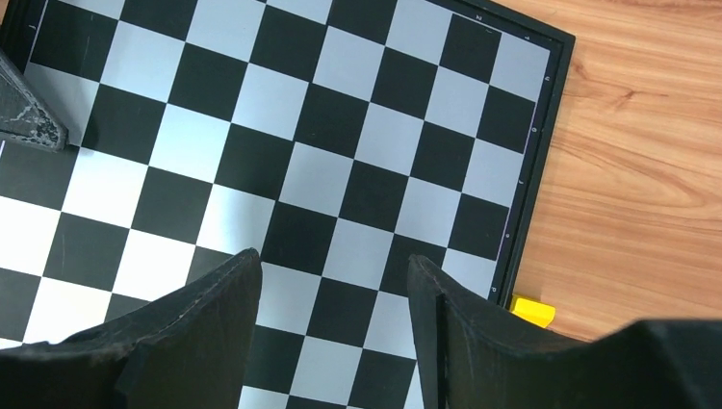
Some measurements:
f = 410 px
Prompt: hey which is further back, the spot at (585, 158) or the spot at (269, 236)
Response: spot at (585, 158)

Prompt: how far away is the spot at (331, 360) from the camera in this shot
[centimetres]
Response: 24.6

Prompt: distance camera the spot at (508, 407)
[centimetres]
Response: 5.8

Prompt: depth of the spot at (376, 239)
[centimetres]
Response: 25.2

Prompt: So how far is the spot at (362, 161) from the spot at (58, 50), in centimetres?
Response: 17.3

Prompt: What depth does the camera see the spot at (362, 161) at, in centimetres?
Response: 24.9

